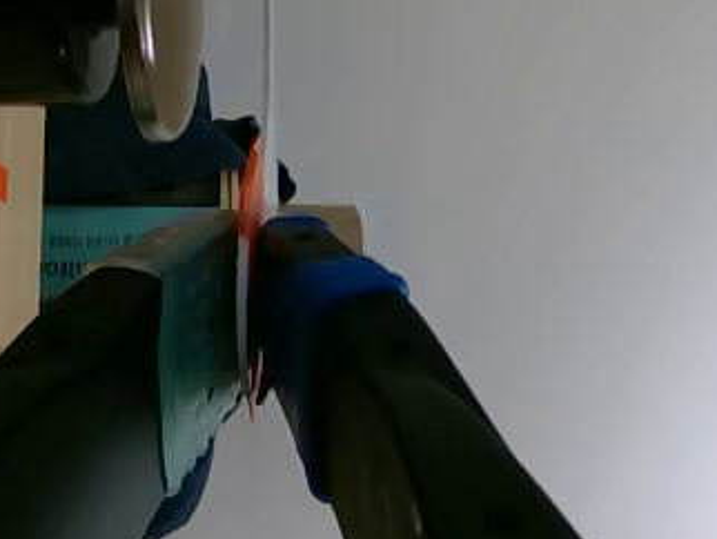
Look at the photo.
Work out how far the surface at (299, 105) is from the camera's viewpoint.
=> 108.3 cm
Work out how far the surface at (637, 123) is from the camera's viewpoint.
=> 111.7 cm
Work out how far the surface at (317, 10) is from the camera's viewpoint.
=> 100.7 cm
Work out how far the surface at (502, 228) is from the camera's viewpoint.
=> 121.3 cm
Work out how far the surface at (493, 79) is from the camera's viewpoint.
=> 107.1 cm
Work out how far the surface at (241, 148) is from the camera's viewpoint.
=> 71.3 cm
